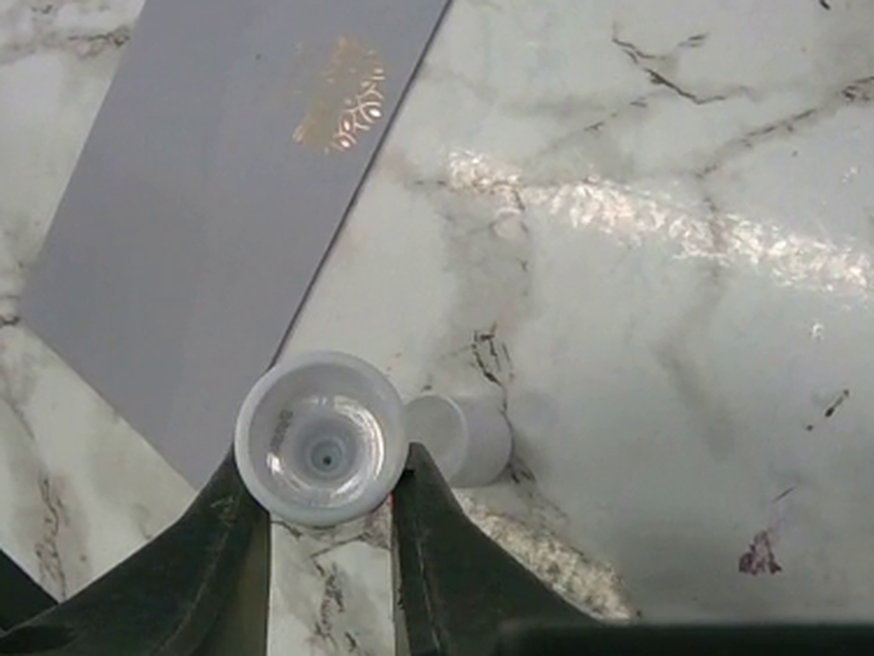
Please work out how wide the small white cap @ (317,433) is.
2.3 centimetres
